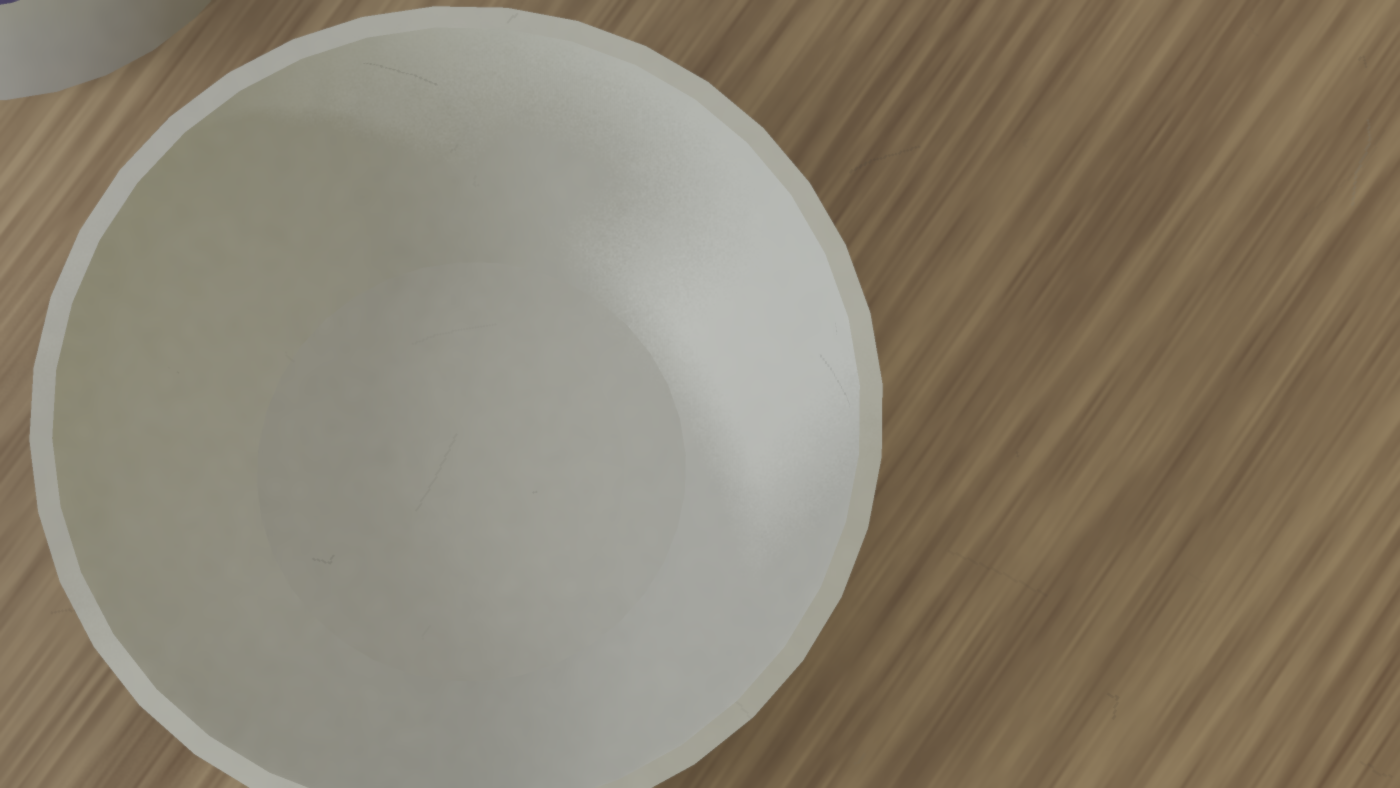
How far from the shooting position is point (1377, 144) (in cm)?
58.7

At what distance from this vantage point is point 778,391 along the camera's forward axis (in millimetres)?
562

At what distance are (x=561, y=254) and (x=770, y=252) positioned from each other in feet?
0.115

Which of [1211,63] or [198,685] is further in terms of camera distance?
[1211,63]

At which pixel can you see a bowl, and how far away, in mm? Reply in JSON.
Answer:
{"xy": [456, 412], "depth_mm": 574}

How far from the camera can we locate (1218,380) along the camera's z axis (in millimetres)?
579

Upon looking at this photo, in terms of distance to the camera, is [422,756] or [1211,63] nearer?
[422,756]

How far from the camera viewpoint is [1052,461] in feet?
1.891

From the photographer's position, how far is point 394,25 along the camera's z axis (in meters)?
0.549

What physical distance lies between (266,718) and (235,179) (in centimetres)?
7.5

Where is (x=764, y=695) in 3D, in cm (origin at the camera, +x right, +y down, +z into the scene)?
(0.8, 3.9, 52.8)

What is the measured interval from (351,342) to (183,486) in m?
0.033

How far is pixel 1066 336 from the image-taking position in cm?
58.1

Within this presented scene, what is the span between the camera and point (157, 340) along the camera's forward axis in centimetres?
56.1

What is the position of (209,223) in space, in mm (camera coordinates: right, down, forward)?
(-68, -24, 562)

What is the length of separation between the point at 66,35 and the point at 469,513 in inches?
3.45

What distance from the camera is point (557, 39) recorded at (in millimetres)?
549
